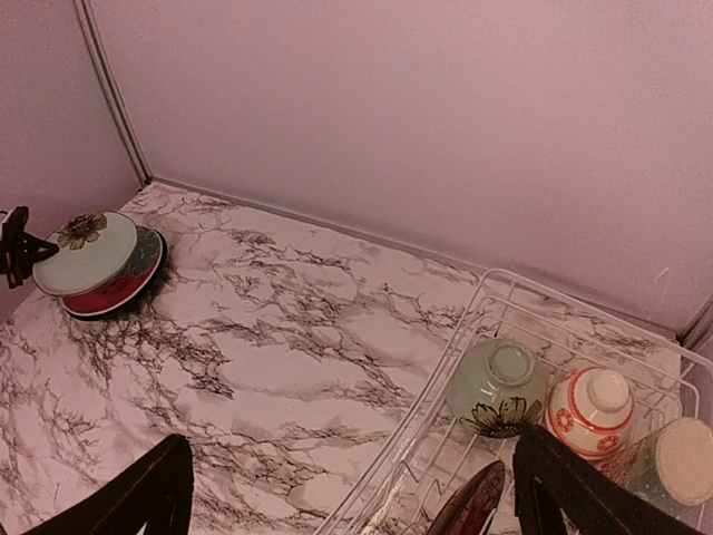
Along the horizontal axis, is the pale green flower bowl near [496, 392] right of the end effector?
=> Yep
Determine whether the rack near [435, 450] lies to the left or right of the gripper fingers in image coordinates.
=> Right
